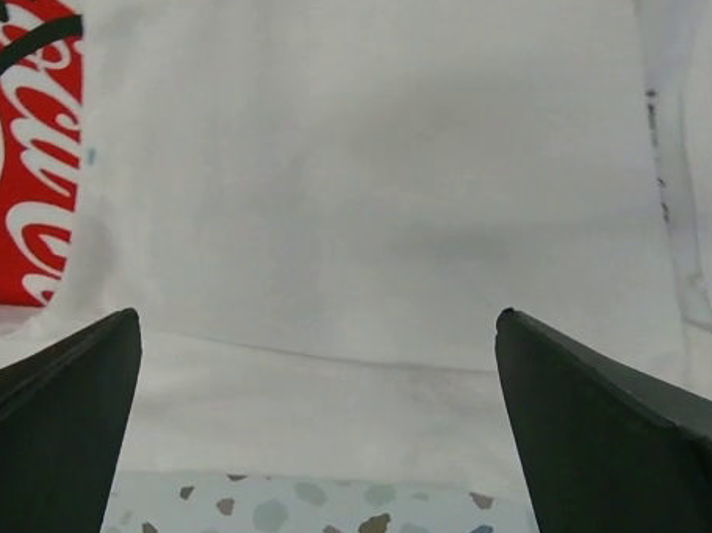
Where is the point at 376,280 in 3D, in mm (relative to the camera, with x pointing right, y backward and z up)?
(8, -245, -5)

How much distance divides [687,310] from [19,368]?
0.722ft

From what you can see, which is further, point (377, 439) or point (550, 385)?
point (377, 439)

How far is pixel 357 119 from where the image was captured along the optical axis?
0.225m

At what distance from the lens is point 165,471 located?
294 millimetres

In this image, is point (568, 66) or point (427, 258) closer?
point (568, 66)

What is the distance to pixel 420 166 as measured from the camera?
0.227m

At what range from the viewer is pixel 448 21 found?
0.209m

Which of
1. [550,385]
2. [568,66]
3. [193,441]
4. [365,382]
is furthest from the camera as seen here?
[193,441]

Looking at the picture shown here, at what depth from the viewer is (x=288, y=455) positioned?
28.0 centimetres

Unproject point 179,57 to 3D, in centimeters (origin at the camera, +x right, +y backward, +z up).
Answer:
(-6.7, -22.6, 7.9)

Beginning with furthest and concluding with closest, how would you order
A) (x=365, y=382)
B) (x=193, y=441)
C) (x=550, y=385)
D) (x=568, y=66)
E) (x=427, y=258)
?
(x=193, y=441) → (x=365, y=382) → (x=427, y=258) → (x=568, y=66) → (x=550, y=385)

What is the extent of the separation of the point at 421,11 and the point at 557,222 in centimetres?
8.9

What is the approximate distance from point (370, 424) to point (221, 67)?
159mm

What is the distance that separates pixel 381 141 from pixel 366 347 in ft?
0.278

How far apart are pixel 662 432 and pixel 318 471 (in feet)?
0.722

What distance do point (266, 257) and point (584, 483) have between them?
0.550 feet

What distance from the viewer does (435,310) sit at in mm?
245

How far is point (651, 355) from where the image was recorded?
0.239 metres

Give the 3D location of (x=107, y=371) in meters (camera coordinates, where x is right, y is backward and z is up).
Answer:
(-0.051, -0.123, -0.021)

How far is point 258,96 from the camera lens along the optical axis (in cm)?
22.7

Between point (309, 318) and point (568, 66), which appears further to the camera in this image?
point (309, 318)

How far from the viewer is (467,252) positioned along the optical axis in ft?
0.773
